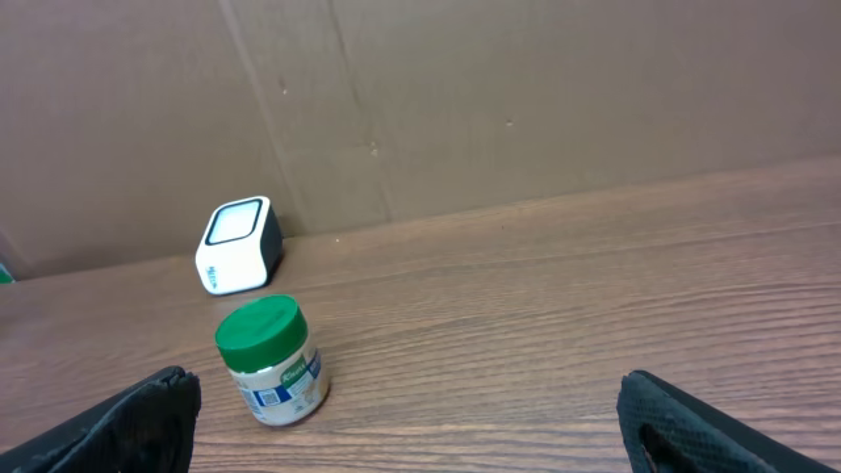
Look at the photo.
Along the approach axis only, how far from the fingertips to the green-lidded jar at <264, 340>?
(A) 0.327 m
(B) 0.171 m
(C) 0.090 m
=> B
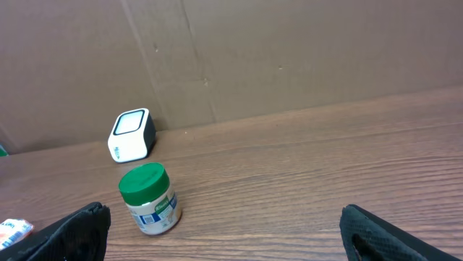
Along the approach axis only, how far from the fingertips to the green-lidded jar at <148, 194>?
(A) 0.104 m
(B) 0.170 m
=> B
